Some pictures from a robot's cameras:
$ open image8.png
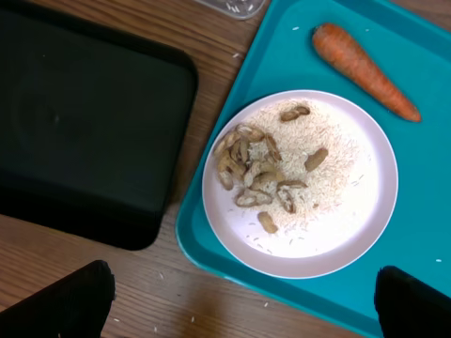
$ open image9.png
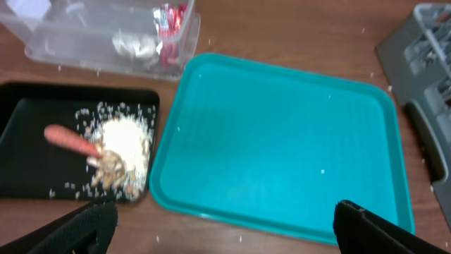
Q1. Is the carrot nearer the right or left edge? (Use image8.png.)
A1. Right

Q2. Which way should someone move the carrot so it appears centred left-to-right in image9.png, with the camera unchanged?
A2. Right

